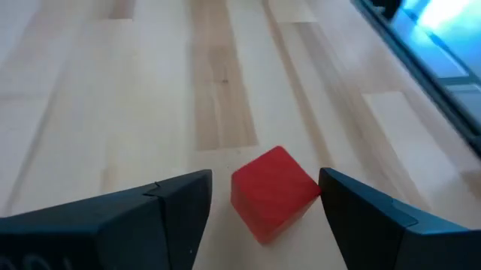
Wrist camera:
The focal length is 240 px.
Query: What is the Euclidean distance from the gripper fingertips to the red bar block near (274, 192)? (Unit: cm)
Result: 1.1 centimetres
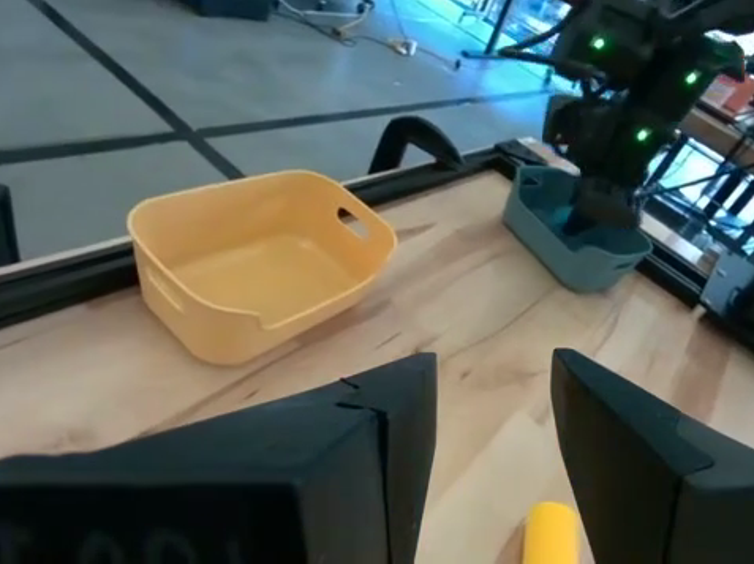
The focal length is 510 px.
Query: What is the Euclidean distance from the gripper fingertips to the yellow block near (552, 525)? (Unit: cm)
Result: 20.7 centimetres
